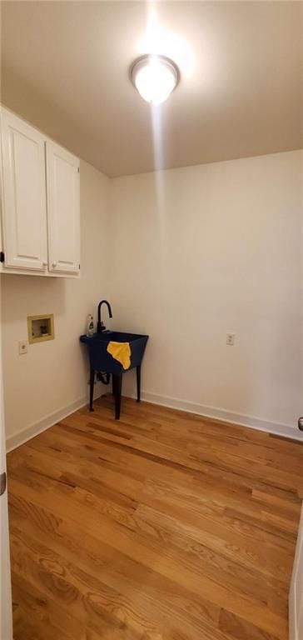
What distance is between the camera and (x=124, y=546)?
1242mm

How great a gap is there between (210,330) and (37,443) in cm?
181

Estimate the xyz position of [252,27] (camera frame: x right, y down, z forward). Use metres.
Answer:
(0.45, -1.30, 1.11)

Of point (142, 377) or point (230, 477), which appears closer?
point (230, 477)

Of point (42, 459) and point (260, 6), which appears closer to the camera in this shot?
point (260, 6)

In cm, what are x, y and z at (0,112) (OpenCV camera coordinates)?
(-83, -114, 136)

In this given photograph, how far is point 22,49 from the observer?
1.24m

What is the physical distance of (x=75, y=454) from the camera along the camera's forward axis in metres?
1.90

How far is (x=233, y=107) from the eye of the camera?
5.23 ft

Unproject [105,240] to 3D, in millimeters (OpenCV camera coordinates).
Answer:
(-513, -883, 2760)

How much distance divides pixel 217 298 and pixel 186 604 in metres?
2.00

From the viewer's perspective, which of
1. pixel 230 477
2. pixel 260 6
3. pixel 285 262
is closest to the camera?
pixel 260 6

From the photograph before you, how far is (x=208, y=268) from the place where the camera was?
94.0 inches

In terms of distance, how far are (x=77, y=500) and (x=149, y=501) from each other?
1.41ft

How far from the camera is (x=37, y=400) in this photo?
2.13 metres

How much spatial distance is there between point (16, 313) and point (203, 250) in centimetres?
172

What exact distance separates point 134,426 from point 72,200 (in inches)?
79.5

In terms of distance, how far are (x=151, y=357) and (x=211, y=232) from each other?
56.3 inches

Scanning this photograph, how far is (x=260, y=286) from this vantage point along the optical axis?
2.21 metres

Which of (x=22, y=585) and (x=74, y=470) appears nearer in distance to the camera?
(x=22, y=585)

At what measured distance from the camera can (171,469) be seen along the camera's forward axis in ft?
5.82

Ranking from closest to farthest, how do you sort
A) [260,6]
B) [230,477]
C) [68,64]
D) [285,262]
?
[260,6], [68,64], [230,477], [285,262]

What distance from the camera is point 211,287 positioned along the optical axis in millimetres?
2396
